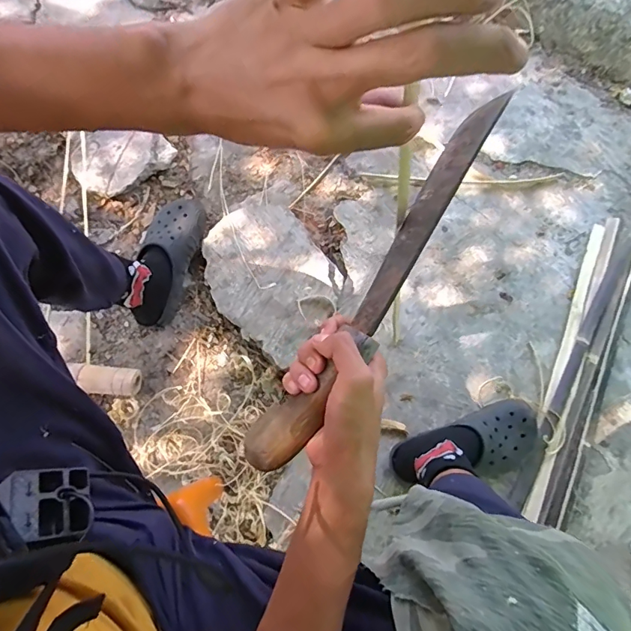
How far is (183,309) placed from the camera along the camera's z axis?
0.936 metres

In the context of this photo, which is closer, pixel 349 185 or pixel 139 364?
pixel 139 364

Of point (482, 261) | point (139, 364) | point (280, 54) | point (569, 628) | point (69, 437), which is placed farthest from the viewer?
point (482, 261)

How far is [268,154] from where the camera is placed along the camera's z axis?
1.095 meters

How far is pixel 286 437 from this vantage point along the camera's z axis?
1.196ft

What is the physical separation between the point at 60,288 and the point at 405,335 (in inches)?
24.81

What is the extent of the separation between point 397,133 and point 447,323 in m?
0.758

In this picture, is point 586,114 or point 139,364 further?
point 586,114

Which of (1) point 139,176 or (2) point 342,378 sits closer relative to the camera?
(2) point 342,378

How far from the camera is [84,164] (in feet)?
3.404

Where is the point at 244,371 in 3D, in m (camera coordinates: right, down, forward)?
(-0.145, 0.114, 0.900)

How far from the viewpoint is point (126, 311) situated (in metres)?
0.949

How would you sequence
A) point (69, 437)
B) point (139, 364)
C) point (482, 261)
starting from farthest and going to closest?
1. point (482, 261)
2. point (139, 364)
3. point (69, 437)

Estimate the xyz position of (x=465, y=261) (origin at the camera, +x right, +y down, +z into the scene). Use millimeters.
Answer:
(339, -122, 993)

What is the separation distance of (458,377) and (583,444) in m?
0.258

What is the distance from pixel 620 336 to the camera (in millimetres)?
957

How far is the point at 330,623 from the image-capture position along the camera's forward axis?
0.326m

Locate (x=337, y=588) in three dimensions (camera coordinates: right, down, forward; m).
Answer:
(0.016, 0.202, 0.325)

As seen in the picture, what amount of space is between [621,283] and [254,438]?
96.2 cm

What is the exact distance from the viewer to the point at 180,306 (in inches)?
36.88

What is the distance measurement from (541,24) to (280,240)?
99.6cm

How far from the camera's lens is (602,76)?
3.920 ft

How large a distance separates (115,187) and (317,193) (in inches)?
18.52
